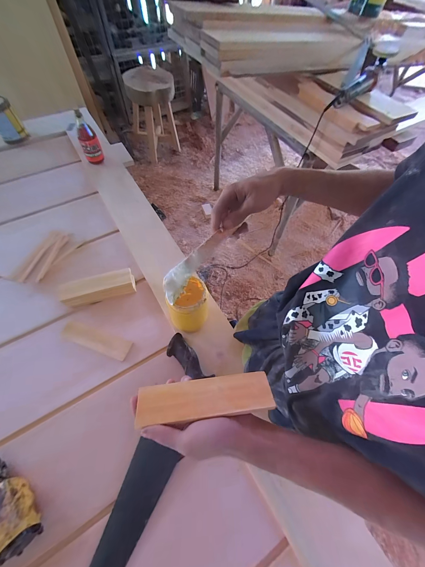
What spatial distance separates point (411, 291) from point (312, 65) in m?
1.283

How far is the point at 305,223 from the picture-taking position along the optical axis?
1778 mm

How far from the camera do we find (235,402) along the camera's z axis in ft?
0.997

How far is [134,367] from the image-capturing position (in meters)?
0.563

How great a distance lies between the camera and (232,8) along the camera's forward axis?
0.936 meters

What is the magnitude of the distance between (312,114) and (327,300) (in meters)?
1.104

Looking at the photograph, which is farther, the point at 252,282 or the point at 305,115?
the point at 252,282

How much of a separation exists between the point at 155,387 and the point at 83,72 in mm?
2793

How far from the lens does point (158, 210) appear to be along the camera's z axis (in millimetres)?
1931

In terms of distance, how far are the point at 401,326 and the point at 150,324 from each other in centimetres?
52.9

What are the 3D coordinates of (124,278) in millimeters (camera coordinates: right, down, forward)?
(-242, -14, 630)

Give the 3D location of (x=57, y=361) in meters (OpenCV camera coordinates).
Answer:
(-0.362, 0.182, 0.537)

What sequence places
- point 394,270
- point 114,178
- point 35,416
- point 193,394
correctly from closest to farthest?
point 394,270 < point 193,394 < point 35,416 < point 114,178

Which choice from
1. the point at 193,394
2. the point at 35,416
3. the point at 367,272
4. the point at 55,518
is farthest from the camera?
the point at 35,416

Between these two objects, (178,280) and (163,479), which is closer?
(178,280)

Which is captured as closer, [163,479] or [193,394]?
[193,394]

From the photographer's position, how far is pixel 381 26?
1198mm

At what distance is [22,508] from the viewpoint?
40.1 centimetres

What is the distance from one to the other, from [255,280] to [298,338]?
4.246 ft

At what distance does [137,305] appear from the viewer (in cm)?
65.2

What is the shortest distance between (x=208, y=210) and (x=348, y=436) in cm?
183.0

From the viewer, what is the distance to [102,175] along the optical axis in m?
0.902

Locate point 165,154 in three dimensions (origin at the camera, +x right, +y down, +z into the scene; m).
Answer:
(-0.499, -1.359, 2.419)
